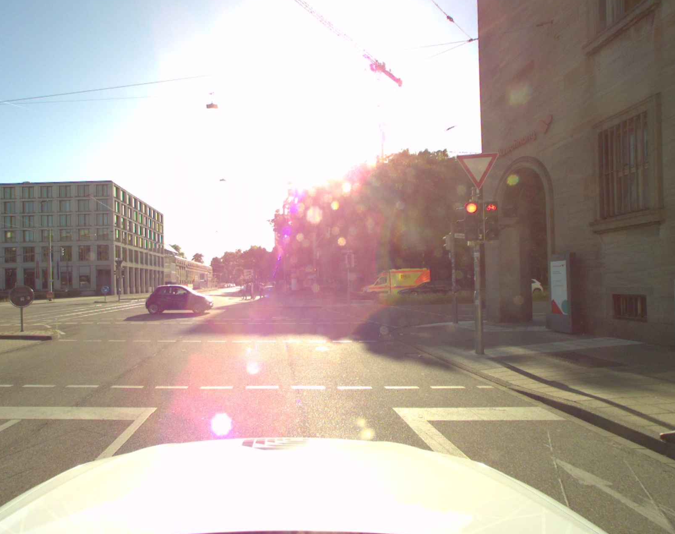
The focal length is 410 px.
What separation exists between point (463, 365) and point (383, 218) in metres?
36.5

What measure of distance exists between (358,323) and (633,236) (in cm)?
875

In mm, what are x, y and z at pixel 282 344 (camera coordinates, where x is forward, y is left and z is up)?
(10387, 1478, -1984)

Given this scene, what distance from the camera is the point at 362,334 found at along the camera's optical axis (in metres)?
12.9

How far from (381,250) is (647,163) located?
37.3 metres

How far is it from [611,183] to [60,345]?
13595 mm

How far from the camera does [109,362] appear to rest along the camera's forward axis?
7.59 m

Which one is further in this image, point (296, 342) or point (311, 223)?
point (311, 223)

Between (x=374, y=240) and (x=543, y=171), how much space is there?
30.1 meters

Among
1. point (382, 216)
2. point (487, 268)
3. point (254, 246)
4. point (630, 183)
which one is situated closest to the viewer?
point (630, 183)

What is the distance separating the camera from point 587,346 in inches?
361

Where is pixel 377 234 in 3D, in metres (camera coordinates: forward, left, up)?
(42.94, -3.58, 3.15)

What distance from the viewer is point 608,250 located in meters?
10.3

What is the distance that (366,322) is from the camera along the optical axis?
646 inches

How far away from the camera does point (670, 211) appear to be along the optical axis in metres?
8.88

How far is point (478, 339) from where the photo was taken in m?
11.0

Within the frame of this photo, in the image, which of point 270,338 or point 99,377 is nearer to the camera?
point 99,377

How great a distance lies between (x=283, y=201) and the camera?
5161cm

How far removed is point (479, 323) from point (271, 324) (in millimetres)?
7346

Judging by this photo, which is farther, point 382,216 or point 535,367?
point 382,216

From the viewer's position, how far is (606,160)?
10.4 metres

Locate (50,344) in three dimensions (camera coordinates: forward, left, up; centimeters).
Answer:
(953, 750, -199)

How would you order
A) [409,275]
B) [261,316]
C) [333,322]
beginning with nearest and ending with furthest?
[333,322]
[261,316]
[409,275]
